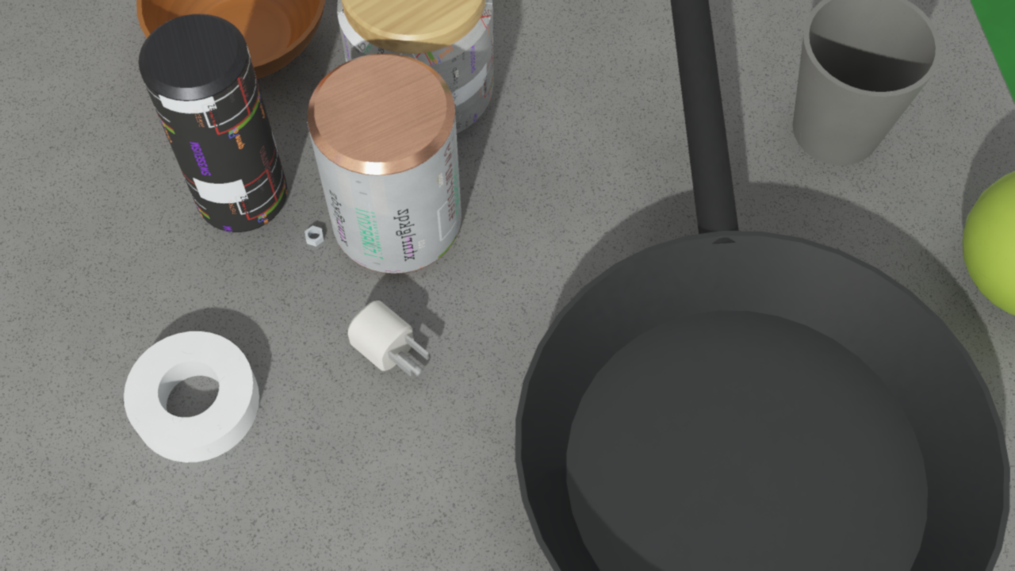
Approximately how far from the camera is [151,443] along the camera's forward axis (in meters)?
0.632

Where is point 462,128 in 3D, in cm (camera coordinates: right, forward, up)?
(-2.7, 73.4, 9.3)

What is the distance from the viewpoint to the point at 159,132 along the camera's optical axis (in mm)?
742

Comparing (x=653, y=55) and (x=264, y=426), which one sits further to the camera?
(x=653, y=55)

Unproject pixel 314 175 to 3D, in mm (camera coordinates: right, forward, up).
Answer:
(-114, 727, 65)

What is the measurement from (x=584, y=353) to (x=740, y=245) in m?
0.101

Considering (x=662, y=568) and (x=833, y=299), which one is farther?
(x=833, y=299)

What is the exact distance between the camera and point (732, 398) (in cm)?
65.8

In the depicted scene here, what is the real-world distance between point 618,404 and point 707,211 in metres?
0.114

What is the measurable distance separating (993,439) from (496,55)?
367 millimetres

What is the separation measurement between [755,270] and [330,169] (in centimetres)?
23.4

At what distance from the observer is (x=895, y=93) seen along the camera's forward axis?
25.73 inches

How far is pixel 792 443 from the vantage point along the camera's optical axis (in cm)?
64.6

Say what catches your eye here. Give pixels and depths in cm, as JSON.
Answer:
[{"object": "can", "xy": [215, 120], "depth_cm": 61.1}]

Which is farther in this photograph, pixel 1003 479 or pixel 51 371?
pixel 51 371

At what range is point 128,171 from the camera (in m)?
0.728

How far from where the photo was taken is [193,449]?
629 millimetres

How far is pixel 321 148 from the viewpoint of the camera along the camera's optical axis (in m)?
0.608
